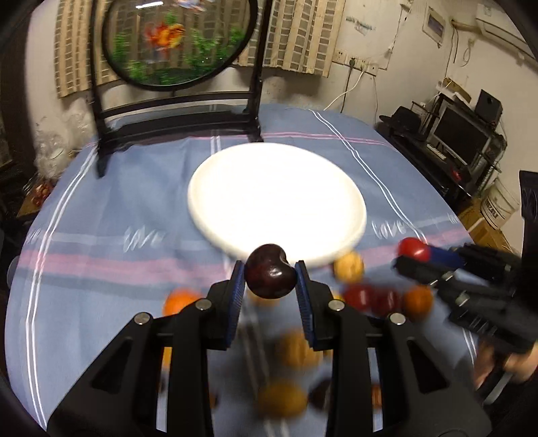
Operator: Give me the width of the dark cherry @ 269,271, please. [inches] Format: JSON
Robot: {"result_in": 1.0}
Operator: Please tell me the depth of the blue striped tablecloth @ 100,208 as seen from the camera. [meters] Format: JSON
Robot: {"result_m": 0.250}
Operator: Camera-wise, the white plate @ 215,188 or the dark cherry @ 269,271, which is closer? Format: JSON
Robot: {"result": "dark cherry"}
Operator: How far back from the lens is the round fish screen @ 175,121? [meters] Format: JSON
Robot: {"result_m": 0.371}
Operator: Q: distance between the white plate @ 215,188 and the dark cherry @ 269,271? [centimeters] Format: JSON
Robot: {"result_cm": 22.2}
